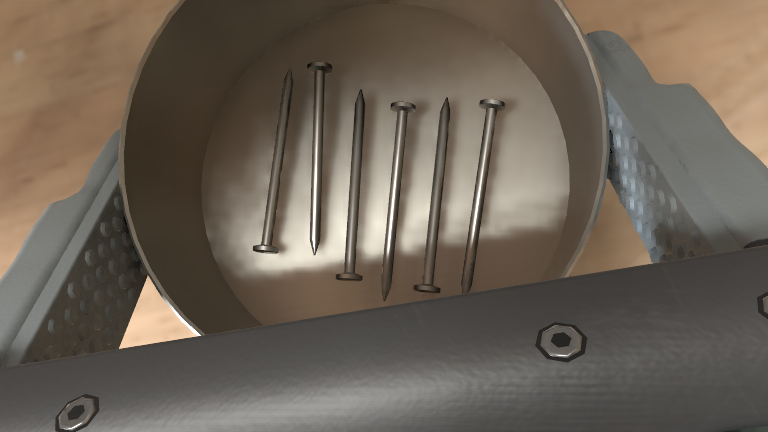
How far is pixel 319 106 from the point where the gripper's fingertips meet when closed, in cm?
1.6

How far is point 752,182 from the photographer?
0.294ft

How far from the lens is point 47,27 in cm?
24.3

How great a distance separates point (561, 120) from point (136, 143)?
0.333 feet

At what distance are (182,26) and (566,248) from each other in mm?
98

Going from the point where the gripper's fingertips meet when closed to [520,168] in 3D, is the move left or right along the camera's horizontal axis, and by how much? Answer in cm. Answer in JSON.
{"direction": "right", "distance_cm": 4.0}

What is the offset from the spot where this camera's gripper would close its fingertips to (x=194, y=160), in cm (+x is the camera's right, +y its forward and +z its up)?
(-4.5, 1.3, -1.0)

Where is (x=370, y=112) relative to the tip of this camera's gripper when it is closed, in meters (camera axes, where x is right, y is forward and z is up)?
(0.002, 0.015, 0.003)

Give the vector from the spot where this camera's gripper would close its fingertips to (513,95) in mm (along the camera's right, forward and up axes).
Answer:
(39, 10, 7)

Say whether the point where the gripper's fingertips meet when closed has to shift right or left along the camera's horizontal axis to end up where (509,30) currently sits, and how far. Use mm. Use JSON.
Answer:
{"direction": "right", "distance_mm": 36}

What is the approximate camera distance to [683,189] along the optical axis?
92 mm

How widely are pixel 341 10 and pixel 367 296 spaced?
3.10 inches

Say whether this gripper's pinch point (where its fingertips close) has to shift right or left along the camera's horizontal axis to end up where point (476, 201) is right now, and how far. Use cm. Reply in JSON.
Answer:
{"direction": "right", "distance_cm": 2.8}

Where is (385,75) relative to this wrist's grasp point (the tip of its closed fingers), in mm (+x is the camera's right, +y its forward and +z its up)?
(6, 16, 14)

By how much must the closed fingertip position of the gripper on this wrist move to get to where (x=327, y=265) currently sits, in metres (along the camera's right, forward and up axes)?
(-0.010, 0.010, -0.037)

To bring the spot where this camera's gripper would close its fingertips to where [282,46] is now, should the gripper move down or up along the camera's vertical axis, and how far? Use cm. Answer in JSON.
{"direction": "up", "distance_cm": 2.3}

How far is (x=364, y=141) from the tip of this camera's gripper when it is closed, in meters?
0.014

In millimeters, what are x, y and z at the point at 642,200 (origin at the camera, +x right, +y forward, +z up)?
(45, 109, 3)

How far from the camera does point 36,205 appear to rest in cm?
23.7

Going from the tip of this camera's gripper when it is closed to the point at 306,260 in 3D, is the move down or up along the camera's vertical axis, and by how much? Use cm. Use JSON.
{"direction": "down", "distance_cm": 3.6}
